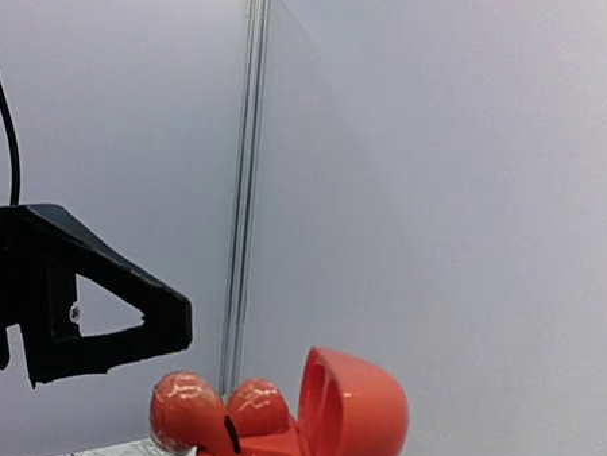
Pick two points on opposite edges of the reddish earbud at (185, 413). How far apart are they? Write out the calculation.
True size ≈ 1.7 cm
Edges: (153, 400), (238, 437)
Size in the image = √((238 - 153)² + (437 - 400)²) = 93 px
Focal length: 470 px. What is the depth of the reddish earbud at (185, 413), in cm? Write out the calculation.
Distance = focal length · true size / size in the image = 470 · 1.7 / 93 = 8.6 cm
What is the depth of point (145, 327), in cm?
13.9
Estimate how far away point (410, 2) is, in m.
0.674
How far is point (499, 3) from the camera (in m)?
0.554
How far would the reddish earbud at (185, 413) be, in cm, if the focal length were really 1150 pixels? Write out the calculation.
Distance = focal length · true size / size in the image = 1150 · 1.7 / 93 = 21.0 cm
